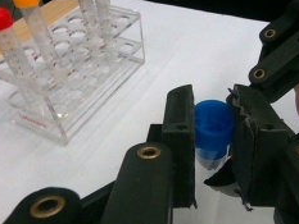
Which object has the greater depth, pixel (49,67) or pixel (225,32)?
Pixel (225,32)
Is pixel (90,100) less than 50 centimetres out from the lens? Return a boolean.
True
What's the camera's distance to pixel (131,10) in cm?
32.8 centimetres
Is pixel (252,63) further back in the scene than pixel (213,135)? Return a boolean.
True
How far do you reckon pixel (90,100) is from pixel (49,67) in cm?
7.2 centimetres
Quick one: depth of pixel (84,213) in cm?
6.7 centimetres
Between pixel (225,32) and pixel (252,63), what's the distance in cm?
8.5 centimetres
